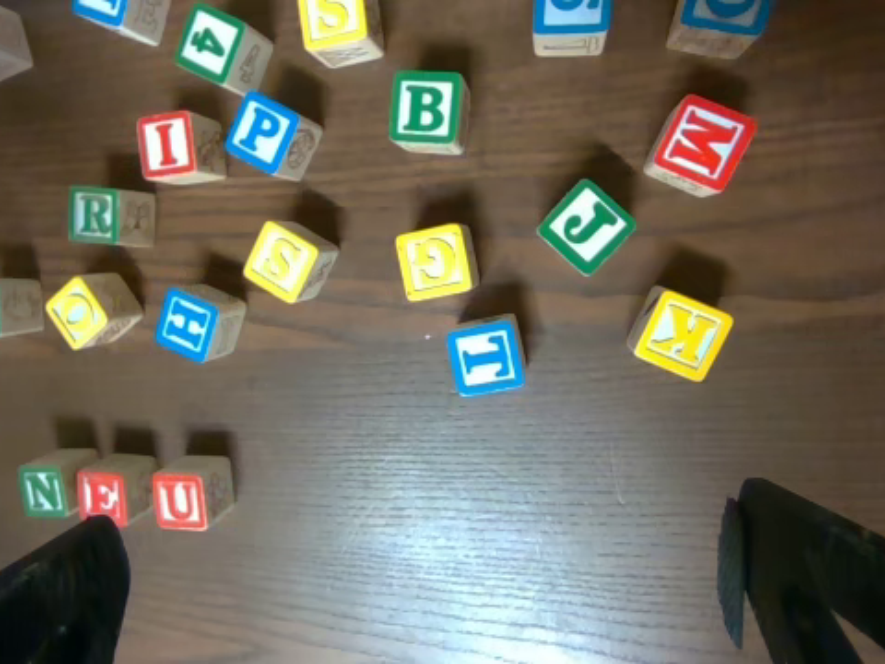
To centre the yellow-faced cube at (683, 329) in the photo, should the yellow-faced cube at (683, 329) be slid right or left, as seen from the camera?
left
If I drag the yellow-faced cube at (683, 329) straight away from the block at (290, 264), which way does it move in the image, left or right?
right
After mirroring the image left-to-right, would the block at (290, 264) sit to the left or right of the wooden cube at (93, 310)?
left
